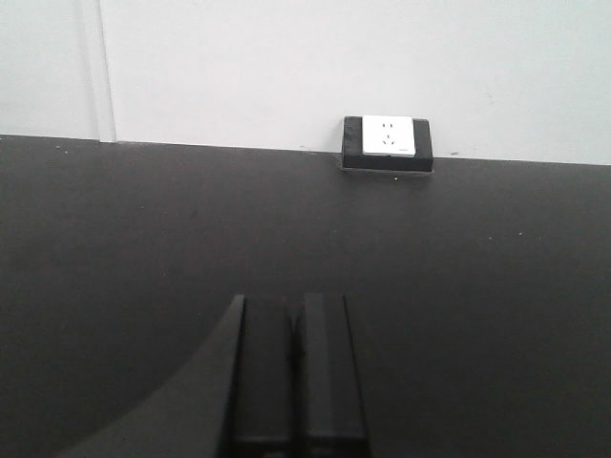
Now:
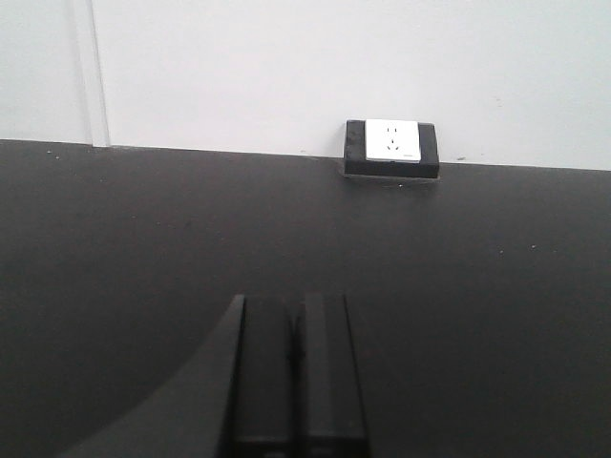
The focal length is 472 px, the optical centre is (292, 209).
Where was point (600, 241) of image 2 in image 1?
[585, 230]
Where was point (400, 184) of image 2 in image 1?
[395, 177]
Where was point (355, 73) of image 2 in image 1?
[352, 71]
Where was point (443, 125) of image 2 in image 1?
[437, 121]
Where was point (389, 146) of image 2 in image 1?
[385, 141]
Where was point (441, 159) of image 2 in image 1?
[435, 154]
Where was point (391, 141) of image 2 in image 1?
[387, 136]
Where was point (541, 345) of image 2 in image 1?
[524, 323]
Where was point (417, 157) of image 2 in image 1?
[412, 152]
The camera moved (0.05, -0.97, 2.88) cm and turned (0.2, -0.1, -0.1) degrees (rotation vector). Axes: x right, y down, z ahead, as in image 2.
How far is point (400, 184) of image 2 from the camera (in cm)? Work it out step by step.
Match in image 1: (395, 177)
Lens distortion: small
Without the rotation = (395, 177) rotated by (-0.2, 0.1, 0.1) degrees = (396, 179)
Shift in y = 179 - 184 = -5 px, too small to triangulate
Depth: about 71.8 cm
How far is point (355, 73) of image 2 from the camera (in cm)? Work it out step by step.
Match in image 1: (352, 71)
Lens distortion: small
Without the rotation = (352, 71) rotated by (-0.2, 0.1, 0.1) degrees = (353, 73)
Shift in x = 353 - 355 = -2 px, too small to triangulate
Depth: about 77.2 cm
